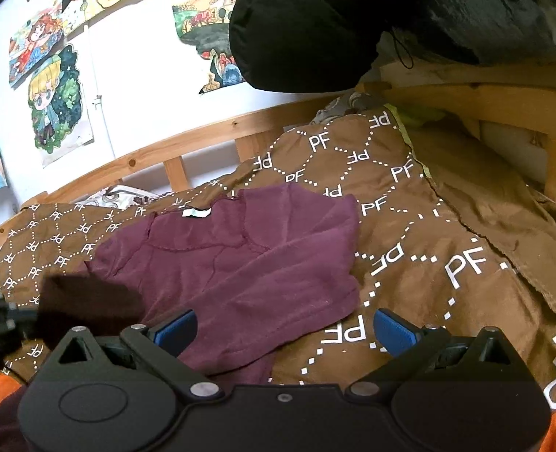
When the wooden bed rail @ 195,139 and the brown patterned blanket @ 429,226 are compared by distance to the camera, the closer is the brown patterned blanket.
Of the point at 160,296 and the point at 235,201, the camera is closer to the point at 160,296.
In camera coordinates, the point at 366,166 has a depth of 35.3 cm.
Seen from the camera, the black padded jacket @ 312,36 lies at a depth of 31.3 cm.
From the camera's viewpoint, the closer of the point at 510,193 and the point at 200,151 is the point at 510,193.
